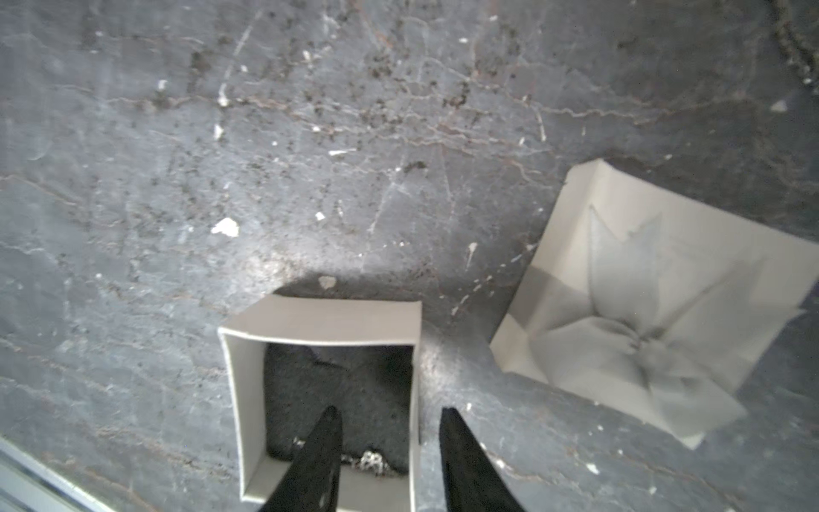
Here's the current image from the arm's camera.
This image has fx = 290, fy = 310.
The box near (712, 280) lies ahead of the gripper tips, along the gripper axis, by 1.7 cm.
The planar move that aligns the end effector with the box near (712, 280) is 9.5 cm right and 4.1 cm up.
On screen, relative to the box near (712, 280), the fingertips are lower.
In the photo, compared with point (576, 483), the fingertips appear higher.
